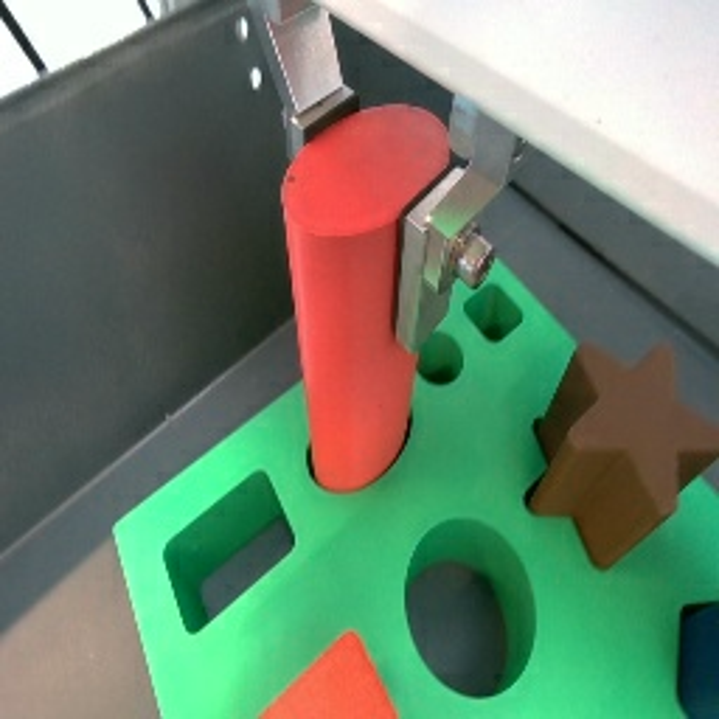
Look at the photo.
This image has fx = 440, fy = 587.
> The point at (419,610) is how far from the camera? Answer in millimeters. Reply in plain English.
Maybe 219 mm.
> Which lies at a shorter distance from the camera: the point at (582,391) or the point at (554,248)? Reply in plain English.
The point at (582,391), I think.
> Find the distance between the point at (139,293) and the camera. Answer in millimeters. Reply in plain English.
About 245 mm.
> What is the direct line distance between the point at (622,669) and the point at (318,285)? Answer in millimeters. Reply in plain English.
Best guess: 139 mm.
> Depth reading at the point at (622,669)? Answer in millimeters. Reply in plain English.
I'd say 146 mm.
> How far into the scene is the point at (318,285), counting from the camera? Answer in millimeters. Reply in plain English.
Roughly 116 mm from the viewpoint.
